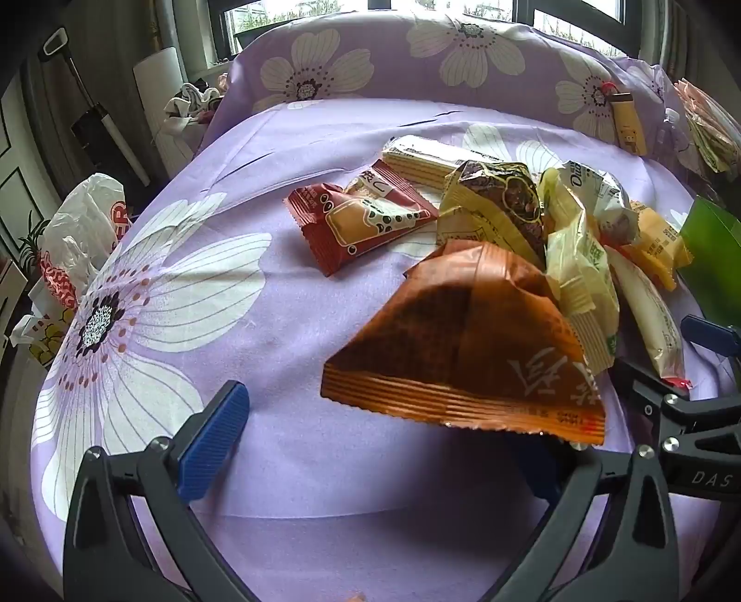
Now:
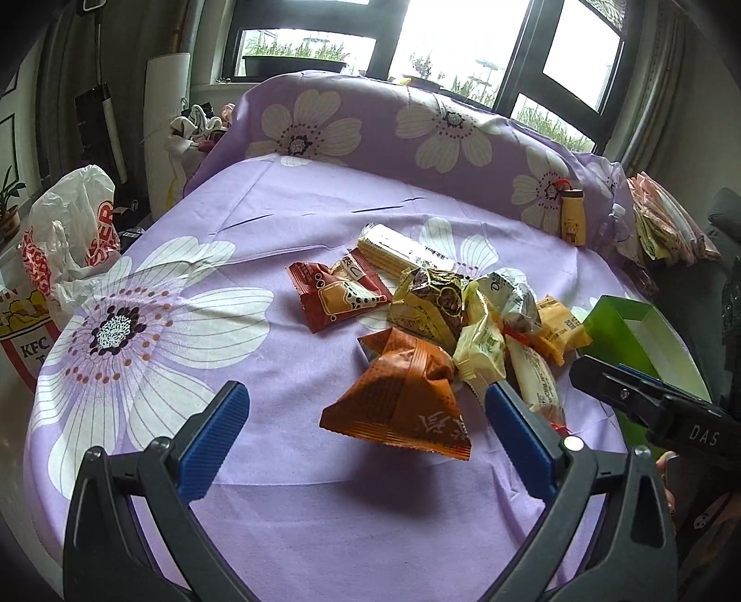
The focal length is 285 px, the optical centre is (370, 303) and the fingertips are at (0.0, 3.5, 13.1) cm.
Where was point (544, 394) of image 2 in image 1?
[668, 332]
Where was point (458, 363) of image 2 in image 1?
[560, 285]
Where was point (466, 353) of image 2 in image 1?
[572, 265]
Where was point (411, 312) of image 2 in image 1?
[468, 223]
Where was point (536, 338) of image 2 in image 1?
[638, 253]
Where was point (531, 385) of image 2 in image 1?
[653, 319]
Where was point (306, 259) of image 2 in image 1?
[312, 184]
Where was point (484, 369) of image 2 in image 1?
[597, 296]
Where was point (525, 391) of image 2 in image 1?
[647, 329]
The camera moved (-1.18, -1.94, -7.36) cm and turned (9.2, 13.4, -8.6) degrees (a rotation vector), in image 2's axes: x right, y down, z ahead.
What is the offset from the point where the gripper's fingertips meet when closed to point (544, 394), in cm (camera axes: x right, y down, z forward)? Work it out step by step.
Same point in image 1: (668, 332)
Lens distortion: significant, but it mostly cancels in the depth
Without the rotation = (668, 332) rotated by (-9.2, -13.4, 8.6) degrees = (553, 404)
Disparity in y = 404 - 394 = 10 px
Pixels from centre = 404 - 303 = 101 px
Depth = (focal length * move down - pixels from centre * move ahead) / disparity = (285 * (-1.94) - 101 * (-7.36)) / 10 = (-552.9 - (-743.36)) / 10 = 190.46 / 10 = 19.0 cm
Right of the camera: about 14.0 cm
Down from the camera: about 7.3 cm
Offset = (right, down, depth) - fingertips = (14.0, 7.3, 19.0) - (0.0, 3.5, 13.1) = (14.0, 3.8, 5.9) cm
Between the fingers? no
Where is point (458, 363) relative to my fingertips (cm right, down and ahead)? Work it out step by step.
Same point in image 1: (560, 285)
Lens distortion: too large to triangulate
Estimated depth: about 17.4 cm
Right of the camera: about 5.6 cm
Down from the camera: about 3.9 cm
Offset = (right, down, depth) - fingertips = (5.6, 3.9, 17.4) - (0.0, 3.5, 13.1) = (5.6, 0.4, 4.3) cm
Between the fingers? no
